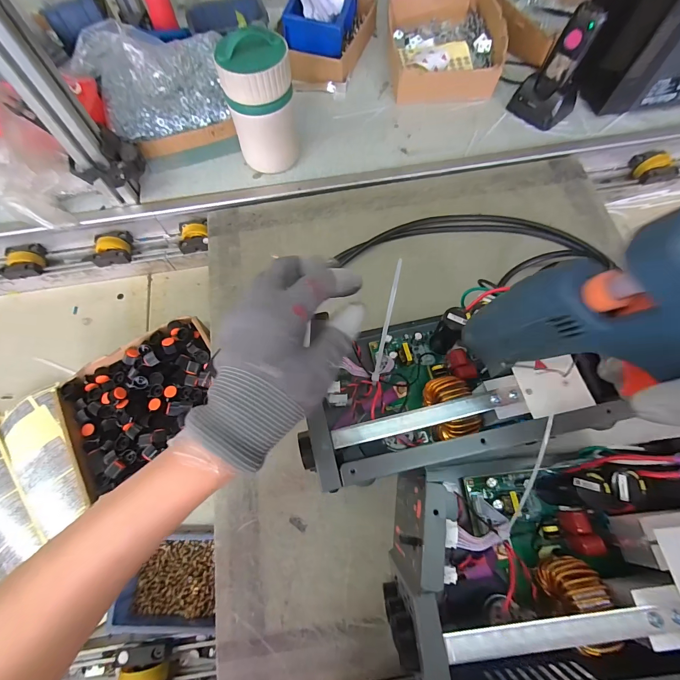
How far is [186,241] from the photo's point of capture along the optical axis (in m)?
0.563

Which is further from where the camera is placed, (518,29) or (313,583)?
(518,29)

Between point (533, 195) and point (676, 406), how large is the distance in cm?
46.7

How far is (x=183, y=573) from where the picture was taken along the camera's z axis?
1.350ft

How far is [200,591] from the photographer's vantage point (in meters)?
0.402

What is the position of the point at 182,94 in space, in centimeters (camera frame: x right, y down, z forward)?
(-24.5, -38.1, 53.4)

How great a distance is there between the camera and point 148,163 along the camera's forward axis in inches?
21.43

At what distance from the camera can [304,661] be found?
334mm

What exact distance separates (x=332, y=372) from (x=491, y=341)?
11.6 centimetres

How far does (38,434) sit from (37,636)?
42.5 centimetres

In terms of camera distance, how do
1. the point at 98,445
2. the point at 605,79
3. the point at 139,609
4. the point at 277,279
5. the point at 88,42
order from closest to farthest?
1. the point at 277,279
2. the point at 139,609
3. the point at 98,445
4. the point at 88,42
5. the point at 605,79

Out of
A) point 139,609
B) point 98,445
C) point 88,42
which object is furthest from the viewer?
point 88,42

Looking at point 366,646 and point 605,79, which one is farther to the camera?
point 605,79

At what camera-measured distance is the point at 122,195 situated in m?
0.529

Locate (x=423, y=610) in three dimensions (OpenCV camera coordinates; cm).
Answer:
(5.2, 17.1, 22.2)

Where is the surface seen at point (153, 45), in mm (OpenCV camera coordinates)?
(-303, -479, 559)

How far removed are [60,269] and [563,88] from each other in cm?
86.8

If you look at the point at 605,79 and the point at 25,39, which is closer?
the point at 25,39

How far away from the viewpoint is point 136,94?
0.539 m

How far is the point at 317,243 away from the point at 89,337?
0.412 meters

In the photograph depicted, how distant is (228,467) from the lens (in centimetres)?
18.3

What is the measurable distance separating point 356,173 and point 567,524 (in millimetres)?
536

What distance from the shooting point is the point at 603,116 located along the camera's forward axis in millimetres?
602
